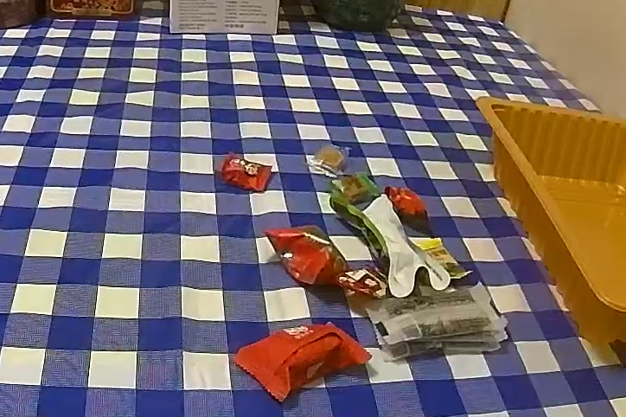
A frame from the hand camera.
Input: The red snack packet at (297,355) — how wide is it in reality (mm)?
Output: Approximately 33 millimeters.
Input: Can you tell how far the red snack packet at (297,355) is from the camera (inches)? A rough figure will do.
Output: Approximately 14 inches.
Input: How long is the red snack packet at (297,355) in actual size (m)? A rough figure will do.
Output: Approximately 0.06 meters.
